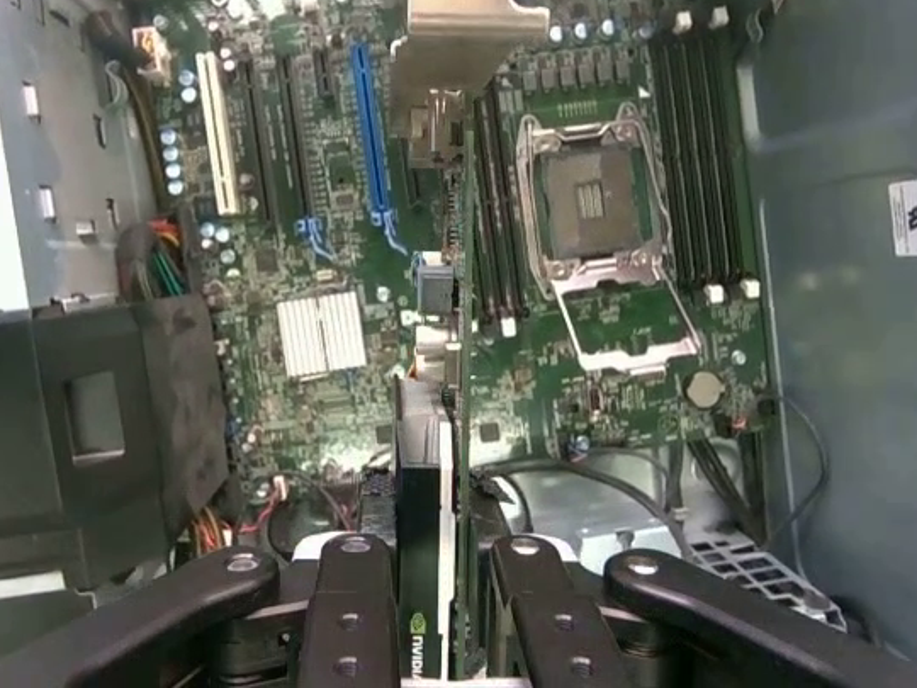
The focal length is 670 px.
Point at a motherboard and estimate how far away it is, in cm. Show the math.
Pixel: (603, 135)
Edge pixels: (197, 229), (742, 157)
Size in the image = √((742 - 197)² + (229 - 157)²) = 550 px
Physical size ≈ 30.5 cm
Distance from the camera = focal length · physical size / size in the image = 670 · 30.5 / 550 = 37.2 cm
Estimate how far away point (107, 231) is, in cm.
30.0
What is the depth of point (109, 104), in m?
0.321
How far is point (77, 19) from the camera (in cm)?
29.9
